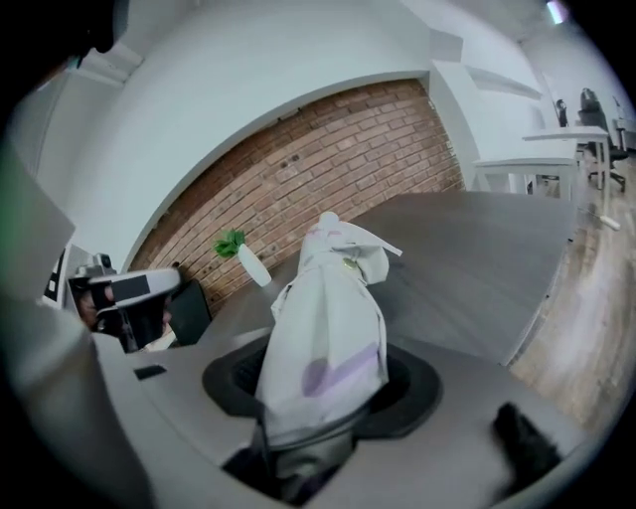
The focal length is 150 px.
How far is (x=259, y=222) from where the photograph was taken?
801 millimetres

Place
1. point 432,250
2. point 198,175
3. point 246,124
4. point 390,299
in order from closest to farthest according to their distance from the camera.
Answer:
1. point 390,299
2. point 432,250
3. point 246,124
4. point 198,175

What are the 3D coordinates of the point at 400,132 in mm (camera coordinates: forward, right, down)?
(708, 492, -739)

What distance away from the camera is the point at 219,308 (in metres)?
0.936

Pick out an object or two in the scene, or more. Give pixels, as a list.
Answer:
- umbrella [329,328]

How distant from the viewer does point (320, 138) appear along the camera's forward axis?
69.6cm

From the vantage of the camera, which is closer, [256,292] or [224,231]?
[256,292]

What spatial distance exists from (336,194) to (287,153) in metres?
0.346

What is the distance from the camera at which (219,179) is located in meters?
0.703

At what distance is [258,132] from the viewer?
0.651 m

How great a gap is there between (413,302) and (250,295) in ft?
2.146

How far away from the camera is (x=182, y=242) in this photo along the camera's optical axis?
776 millimetres

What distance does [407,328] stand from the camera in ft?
0.583

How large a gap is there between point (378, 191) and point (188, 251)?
125.5cm

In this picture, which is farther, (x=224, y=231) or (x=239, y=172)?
(x=224, y=231)

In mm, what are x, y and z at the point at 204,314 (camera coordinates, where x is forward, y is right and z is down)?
(706, -678, 359)

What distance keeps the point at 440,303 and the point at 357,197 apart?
74.4 cm

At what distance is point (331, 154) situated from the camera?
0.728 meters
